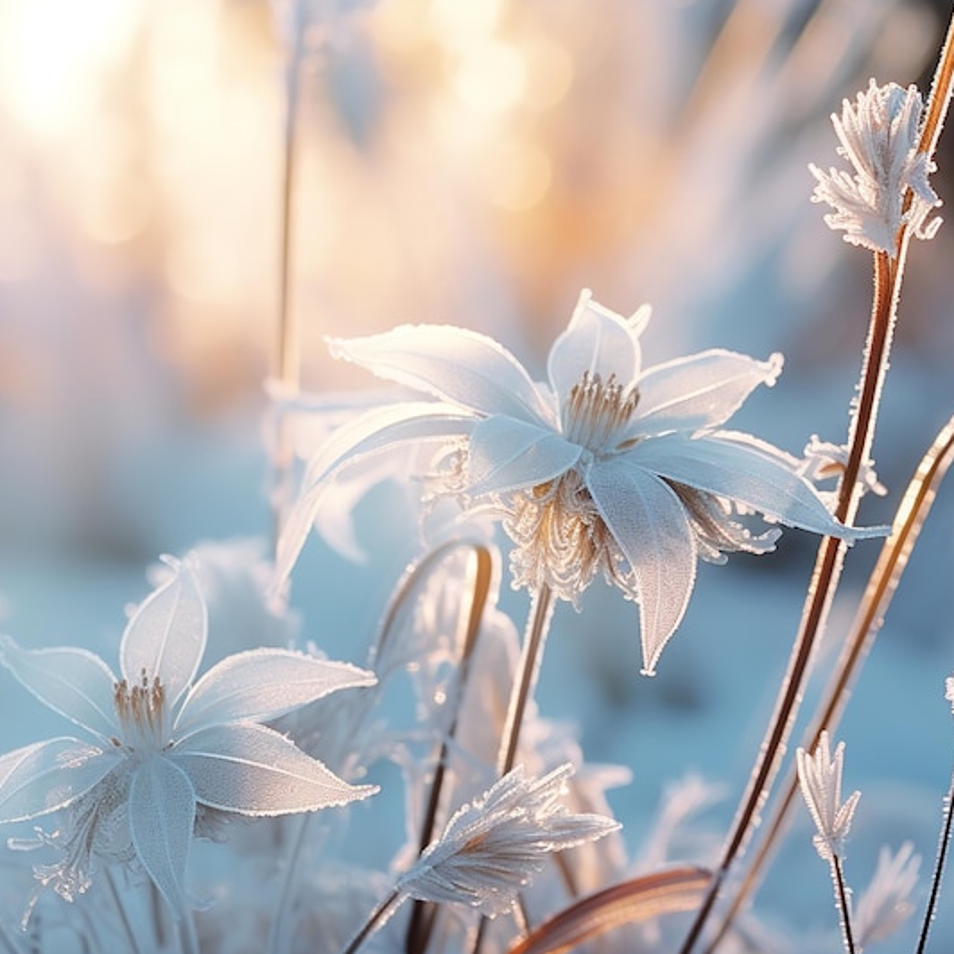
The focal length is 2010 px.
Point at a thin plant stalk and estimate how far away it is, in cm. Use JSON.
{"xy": [874, 610], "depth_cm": 25.0}
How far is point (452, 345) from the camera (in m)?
0.232
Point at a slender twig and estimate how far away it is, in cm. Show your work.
Pixel: (289, 259)
Edge pixels: (273, 538), (294, 0)
Span in pixels = √((294 - 273)² + (538 - 0)²) = 538 px
Real span ≈ 8.2 cm
Depth = focal length · real span / span in pixels = 2010 · 8.2 / 538 = 30.6 cm
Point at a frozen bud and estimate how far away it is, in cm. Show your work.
Pixel: (501, 841)
Edge pixels: (407, 895), (599, 815)
Span in pixels = √((599 - 407)² + (895 - 815)²) = 208 px
Real span ≈ 2.2 cm
Depth = focal length · real span / span in pixels = 2010 · 2.2 / 208 = 21.3 cm
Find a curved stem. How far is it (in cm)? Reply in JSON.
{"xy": [931, 902], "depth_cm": 22.8}
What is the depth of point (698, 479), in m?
0.219
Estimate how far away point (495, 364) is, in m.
0.233
